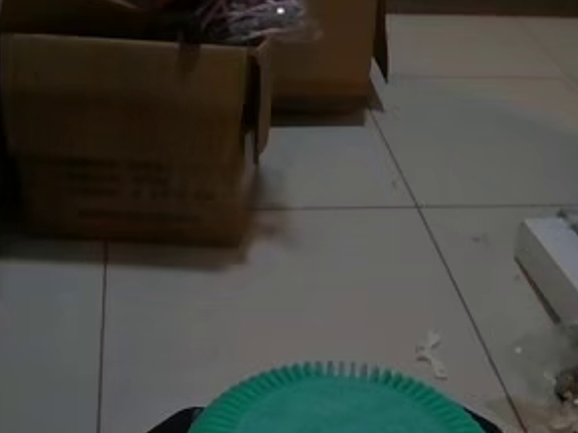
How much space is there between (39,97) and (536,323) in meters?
0.78

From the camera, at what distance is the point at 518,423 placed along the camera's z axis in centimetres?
104.9

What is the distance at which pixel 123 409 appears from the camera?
100.2cm

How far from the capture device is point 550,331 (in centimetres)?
118.1

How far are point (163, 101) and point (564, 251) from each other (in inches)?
24.31

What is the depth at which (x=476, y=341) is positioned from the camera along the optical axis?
116.8 cm

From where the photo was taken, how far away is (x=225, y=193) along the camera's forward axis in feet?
4.01

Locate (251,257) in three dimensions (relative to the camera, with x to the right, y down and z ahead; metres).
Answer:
(-0.060, 0.065, 1.282)

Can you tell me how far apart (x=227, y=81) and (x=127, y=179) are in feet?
0.70

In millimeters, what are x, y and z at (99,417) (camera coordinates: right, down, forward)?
(-236, 250, 989)

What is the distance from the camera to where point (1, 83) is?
1.10 metres

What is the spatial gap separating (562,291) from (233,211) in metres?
0.49

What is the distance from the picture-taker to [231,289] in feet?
3.98

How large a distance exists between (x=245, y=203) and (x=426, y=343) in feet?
1.14

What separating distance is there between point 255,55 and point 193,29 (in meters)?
0.09

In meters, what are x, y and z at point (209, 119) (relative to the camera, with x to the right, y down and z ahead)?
(-0.111, -0.133, 1.141)

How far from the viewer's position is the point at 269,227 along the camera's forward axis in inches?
53.15

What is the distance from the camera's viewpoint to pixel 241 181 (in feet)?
4.01
